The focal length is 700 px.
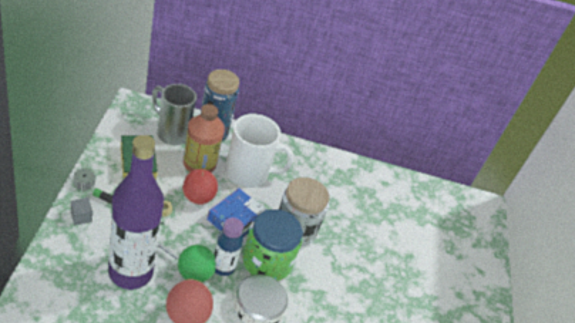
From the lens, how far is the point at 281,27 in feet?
5.144

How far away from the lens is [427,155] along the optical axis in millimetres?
1751

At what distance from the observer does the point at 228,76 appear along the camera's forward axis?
131.5 cm

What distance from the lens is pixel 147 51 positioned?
2584mm

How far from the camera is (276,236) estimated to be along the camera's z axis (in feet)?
3.731

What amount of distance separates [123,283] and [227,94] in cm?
40.5

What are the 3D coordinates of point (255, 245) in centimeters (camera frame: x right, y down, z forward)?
(-5.3, 13.6, 114.0)

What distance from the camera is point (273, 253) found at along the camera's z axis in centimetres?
113.3

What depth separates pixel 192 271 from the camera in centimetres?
111.2

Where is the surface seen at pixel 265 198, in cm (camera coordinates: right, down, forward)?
(-4.3, 6.9, 131.8)

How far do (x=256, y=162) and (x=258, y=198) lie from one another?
75 mm

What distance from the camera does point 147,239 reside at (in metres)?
1.033

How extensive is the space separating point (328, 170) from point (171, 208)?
0.341m

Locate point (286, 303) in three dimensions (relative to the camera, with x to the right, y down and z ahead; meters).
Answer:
(-0.003, 0.227, 1.128)

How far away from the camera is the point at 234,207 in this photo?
124.9 centimetres
